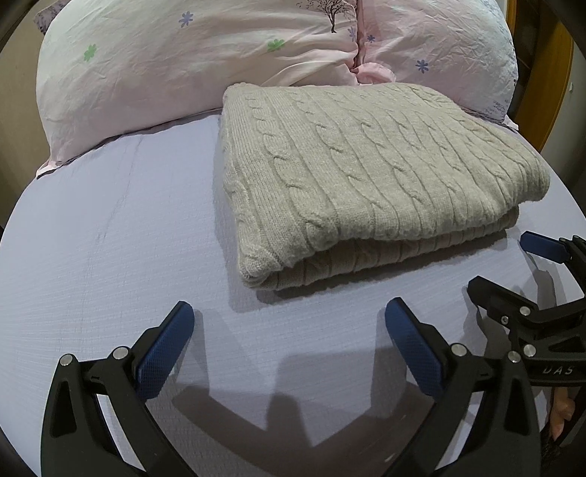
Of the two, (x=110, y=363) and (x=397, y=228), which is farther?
(x=397, y=228)

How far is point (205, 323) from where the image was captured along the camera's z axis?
0.351 feet

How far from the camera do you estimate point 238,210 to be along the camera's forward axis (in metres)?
0.096

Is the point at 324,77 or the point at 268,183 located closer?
the point at 268,183

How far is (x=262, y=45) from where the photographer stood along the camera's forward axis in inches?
8.04

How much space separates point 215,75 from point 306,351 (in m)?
0.291

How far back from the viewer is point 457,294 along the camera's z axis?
11.7 cm

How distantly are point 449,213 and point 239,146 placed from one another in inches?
4.48

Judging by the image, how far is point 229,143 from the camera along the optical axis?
0.114m

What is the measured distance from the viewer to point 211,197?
156 mm

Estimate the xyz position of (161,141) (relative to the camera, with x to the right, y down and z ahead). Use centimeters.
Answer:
(-14.1, -10.4, 20.4)

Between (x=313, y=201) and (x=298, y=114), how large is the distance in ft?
0.229

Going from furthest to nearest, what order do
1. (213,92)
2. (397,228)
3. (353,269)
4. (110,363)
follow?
(213,92) → (353,269) → (397,228) → (110,363)

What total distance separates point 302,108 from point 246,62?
0.553 ft

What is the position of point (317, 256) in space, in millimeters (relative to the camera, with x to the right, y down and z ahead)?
(11, 8, 105)

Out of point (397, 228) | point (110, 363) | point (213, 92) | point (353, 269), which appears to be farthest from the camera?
point (213, 92)

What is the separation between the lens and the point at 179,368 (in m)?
0.092

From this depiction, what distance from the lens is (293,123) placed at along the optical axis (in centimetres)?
11.8

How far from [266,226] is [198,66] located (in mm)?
247

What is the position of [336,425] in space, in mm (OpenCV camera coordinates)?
(21, 87, 80)

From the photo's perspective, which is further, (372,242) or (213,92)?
(213,92)

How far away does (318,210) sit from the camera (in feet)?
0.285

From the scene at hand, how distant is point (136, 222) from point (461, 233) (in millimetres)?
227
